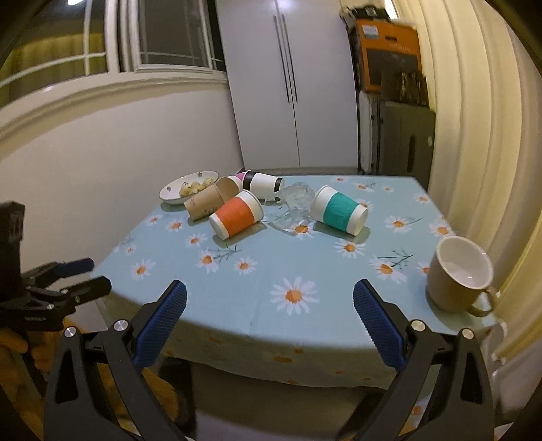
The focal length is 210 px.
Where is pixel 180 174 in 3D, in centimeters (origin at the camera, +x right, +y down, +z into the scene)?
(-50.0, -28.6, 107.9)

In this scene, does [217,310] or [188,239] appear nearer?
[217,310]

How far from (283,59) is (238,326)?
1716 millimetres

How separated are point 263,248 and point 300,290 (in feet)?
0.379

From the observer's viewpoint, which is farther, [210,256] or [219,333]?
[210,256]

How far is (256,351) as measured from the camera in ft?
0.831

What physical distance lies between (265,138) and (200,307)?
5.316 ft

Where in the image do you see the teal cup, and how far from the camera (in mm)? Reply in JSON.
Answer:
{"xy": [340, 210], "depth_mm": 344}

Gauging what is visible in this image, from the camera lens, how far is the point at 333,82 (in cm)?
125.3

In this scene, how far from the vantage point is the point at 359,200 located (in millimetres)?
458

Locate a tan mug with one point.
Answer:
[457,278]

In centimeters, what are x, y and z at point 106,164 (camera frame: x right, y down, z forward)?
(-63.7, -24.0, 60.8)

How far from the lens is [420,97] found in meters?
0.779

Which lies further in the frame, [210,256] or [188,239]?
[188,239]

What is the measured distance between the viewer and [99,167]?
1.893ft

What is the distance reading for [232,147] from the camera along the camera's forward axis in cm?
167.9

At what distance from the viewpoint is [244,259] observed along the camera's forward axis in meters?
0.355

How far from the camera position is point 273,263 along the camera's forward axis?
336 mm

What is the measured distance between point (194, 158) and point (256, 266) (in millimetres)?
1078

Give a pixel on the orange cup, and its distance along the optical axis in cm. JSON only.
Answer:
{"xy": [235, 218], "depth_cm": 38.8}
